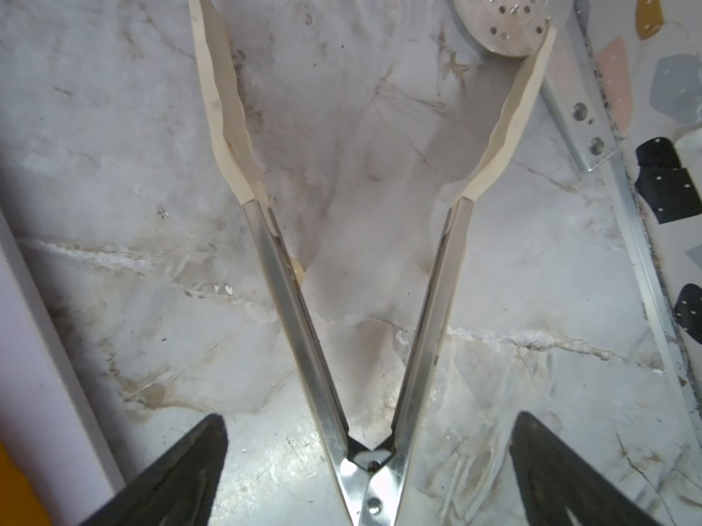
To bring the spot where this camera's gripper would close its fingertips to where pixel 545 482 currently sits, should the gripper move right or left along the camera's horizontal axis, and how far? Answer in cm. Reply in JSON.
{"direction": "right", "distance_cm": 4.7}

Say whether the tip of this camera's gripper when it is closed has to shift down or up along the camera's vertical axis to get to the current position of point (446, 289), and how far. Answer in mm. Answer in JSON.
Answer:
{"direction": "up", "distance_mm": 39}

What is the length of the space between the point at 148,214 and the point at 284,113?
81 mm

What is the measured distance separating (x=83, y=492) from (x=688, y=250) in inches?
15.53

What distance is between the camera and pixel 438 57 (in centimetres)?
14.9

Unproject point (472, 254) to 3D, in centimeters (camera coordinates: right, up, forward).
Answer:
(6.8, 0.4, 16.0)

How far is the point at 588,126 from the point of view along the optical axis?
0.151 m

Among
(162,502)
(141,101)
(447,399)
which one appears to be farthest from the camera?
(447,399)

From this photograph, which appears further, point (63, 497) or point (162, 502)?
point (63, 497)

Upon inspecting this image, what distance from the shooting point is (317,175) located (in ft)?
0.499

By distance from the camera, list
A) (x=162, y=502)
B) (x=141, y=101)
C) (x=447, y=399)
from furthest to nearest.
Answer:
(x=447, y=399)
(x=141, y=101)
(x=162, y=502)

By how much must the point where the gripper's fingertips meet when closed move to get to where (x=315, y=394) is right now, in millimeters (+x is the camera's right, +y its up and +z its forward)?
(-19, 1, 23)

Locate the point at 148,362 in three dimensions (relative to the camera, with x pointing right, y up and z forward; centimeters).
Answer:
(-10.1, -4.7, 15.7)

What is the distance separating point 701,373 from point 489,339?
0.215 m

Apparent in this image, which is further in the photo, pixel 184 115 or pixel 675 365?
pixel 675 365

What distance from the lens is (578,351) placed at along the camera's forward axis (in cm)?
16.9

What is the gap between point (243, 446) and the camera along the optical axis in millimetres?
164

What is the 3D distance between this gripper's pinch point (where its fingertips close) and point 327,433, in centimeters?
3.0

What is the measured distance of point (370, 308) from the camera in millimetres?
160

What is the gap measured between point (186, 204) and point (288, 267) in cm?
6.8

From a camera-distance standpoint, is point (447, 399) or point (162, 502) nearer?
point (162, 502)

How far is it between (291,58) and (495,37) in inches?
4.07

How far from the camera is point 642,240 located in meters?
0.210

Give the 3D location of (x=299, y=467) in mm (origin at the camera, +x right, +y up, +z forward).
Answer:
(-28, -106, 167)

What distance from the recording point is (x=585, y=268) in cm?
16.4

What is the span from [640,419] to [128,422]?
0.977ft

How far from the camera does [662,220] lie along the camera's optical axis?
7.98 inches
